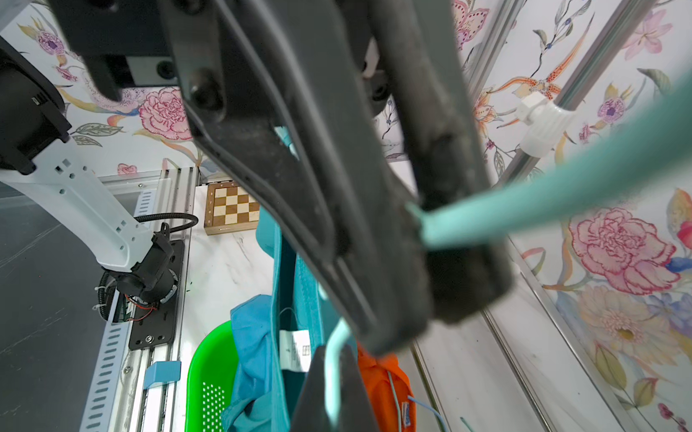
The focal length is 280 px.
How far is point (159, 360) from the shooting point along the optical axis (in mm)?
474

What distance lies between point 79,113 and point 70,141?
0.390m

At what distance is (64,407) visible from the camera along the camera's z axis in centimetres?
42.4

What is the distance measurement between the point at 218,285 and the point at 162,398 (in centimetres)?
18.3

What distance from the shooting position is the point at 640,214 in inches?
18.62

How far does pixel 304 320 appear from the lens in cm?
15.5

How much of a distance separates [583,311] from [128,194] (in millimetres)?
1018

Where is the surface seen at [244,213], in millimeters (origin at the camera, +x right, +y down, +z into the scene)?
(-232, -8, 628)

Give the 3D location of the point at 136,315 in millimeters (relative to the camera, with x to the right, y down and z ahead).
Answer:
(-384, 169, 501)

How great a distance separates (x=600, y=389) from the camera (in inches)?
21.14

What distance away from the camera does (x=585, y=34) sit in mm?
506

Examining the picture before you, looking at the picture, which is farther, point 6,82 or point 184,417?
point 184,417

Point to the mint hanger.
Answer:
[333,367]

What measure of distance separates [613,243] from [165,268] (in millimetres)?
794

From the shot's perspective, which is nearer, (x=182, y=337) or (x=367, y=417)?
(x=367, y=417)

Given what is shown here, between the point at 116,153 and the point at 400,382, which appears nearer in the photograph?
the point at 400,382

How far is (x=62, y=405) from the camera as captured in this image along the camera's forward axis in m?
0.426

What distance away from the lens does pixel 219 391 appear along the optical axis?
41.2 cm
